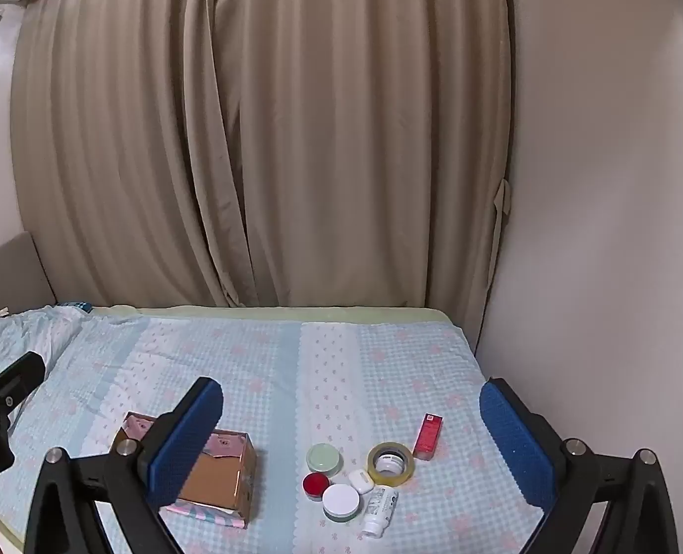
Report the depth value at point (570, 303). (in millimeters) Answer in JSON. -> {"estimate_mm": 544}
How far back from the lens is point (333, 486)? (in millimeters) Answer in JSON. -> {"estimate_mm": 454}
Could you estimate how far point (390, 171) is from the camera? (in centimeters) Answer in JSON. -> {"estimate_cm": 85.5}
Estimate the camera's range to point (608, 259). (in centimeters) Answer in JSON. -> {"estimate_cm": 41.7}
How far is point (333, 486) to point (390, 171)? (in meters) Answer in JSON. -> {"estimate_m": 0.818}
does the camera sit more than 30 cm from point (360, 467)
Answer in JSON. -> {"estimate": true}
